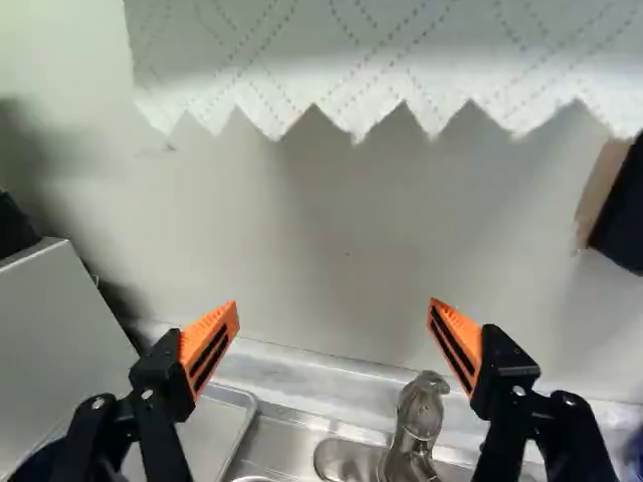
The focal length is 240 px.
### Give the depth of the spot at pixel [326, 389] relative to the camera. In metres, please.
0.417 metres

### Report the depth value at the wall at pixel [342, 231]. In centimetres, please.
29.7 centimetres

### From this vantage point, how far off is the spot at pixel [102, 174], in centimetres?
34.1 centimetres

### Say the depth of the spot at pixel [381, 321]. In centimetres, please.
35.3 centimetres

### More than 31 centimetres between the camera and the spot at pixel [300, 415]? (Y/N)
Y

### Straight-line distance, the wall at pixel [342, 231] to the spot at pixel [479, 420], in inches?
14.3 inches

